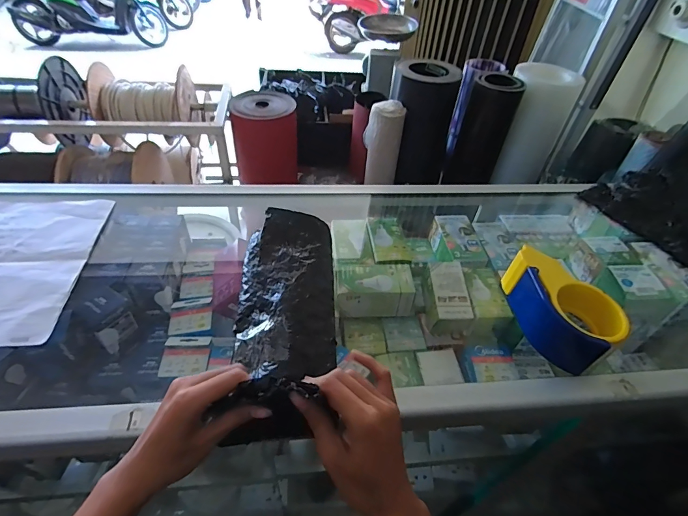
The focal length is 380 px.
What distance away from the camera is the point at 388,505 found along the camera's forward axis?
0.889 feet

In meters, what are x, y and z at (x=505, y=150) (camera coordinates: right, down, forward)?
(0.697, -0.461, 1.617)

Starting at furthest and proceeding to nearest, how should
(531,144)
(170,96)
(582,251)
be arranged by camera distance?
(531,144) > (170,96) > (582,251)

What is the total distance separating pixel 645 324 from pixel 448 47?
2397 millimetres

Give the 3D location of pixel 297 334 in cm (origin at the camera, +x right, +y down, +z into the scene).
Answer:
(-4.3, 7.1, 35.0)

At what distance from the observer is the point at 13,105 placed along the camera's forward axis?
134.2 cm

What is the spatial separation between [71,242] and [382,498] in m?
0.51

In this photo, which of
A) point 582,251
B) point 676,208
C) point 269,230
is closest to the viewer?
point 269,230

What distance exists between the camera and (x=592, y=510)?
113.6 centimetres

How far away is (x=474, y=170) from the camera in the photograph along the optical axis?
58.59 inches

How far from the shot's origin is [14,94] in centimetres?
127.2

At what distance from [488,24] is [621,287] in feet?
8.13

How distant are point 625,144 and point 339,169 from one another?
3.578 ft

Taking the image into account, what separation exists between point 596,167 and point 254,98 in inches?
47.27

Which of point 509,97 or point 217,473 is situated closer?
point 217,473

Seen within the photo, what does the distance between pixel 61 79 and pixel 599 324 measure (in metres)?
1.68

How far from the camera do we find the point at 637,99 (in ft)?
5.53

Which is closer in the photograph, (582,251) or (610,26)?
(582,251)

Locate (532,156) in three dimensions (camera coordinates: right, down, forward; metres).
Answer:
(0.795, -0.427, 1.584)

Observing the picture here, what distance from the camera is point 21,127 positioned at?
4.046 feet

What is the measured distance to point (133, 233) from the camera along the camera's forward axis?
2.070ft

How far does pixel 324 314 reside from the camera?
384 mm

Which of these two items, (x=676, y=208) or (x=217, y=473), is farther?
(x=676, y=208)
